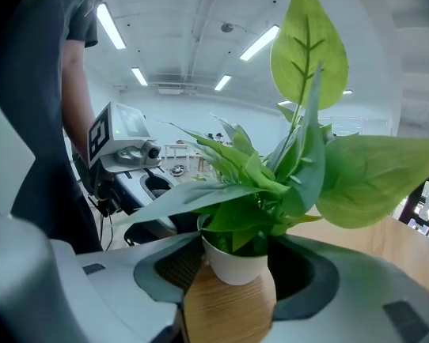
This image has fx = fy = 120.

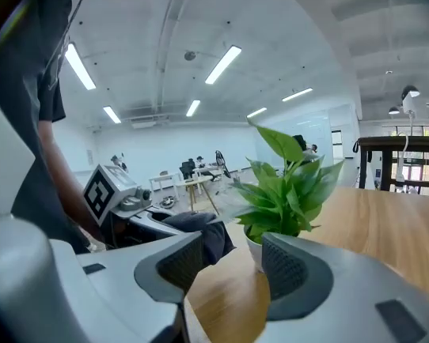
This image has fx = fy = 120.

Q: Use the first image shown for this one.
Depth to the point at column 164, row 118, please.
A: around 446.1 cm
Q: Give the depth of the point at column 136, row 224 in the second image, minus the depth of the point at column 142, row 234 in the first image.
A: 2.2 cm
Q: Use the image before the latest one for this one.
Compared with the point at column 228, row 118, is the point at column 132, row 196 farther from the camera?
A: no
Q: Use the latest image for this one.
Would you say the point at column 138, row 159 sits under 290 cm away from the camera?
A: no
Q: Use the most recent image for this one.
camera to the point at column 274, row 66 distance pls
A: around 258.8 cm
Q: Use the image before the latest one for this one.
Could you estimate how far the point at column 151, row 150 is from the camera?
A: around 17.8 cm
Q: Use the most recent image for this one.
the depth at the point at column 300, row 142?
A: around 153.0 cm
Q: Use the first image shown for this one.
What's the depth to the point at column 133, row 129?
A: around 16.3 cm
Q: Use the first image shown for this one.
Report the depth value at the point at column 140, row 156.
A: around 16.3 cm
